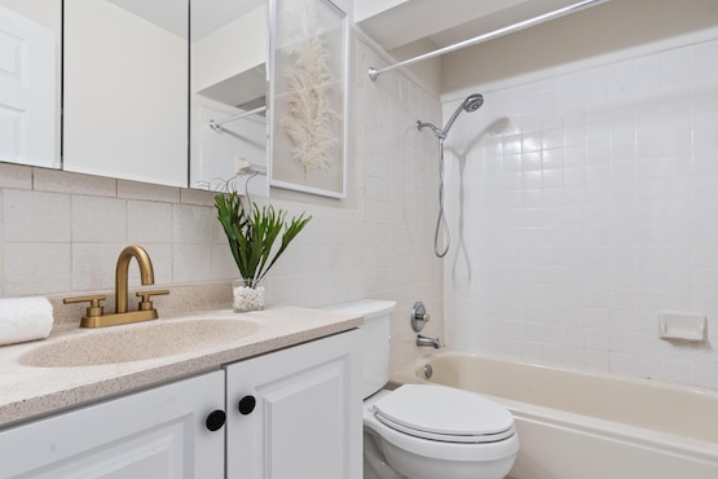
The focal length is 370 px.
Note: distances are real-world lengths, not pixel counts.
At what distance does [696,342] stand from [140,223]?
7.81 feet

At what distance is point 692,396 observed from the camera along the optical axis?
5.36 ft

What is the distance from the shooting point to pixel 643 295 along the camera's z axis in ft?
6.01

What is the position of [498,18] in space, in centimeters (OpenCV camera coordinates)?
(82, -129, 217)

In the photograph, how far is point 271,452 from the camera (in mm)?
726

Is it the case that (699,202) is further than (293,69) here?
Yes

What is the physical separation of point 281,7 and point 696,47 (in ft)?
6.47

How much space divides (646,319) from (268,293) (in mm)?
1881

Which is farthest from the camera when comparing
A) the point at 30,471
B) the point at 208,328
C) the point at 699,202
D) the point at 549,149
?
the point at 549,149

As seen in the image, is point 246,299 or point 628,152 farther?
point 628,152

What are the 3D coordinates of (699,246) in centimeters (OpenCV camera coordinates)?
(166, 4, 171)

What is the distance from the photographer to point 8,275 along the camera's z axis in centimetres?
81

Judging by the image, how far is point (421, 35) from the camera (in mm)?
1840

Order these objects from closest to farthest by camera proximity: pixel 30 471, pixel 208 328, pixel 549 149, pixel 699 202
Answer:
pixel 30 471 < pixel 208 328 < pixel 699 202 < pixel 549 149

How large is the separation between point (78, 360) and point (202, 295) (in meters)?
0.36

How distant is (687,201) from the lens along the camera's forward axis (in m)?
1.76

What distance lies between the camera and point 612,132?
6.39ft

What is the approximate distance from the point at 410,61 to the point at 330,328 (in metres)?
1.40

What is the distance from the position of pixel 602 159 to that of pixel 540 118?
424mm

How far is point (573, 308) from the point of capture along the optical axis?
79.2 inches

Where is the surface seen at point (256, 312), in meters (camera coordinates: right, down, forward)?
(-0.29, 0.21, 1.08)

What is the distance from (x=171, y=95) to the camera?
3.57 feet

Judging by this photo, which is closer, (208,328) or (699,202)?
(208,328)
